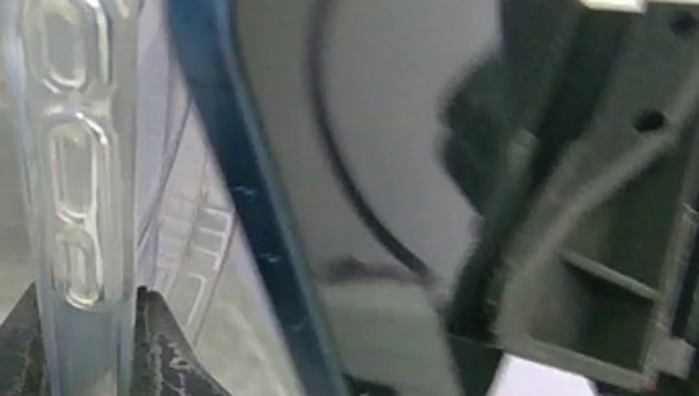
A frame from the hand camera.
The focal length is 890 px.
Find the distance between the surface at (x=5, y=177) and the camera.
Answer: It's 57.3 cm away.
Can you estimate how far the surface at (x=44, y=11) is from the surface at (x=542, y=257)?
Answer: Around 14.1 cm.
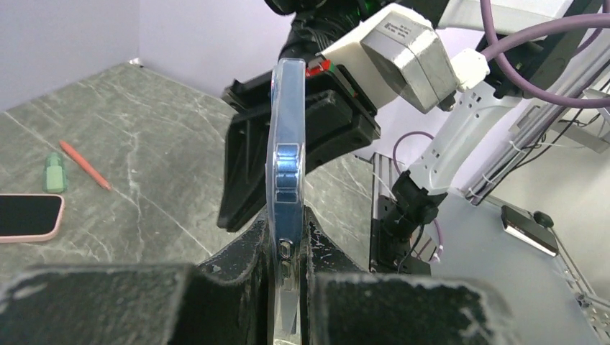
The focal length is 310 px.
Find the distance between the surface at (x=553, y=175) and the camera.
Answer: It's 99.5 cm away.
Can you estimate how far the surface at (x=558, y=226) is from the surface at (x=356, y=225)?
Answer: Around 93.9 cm.
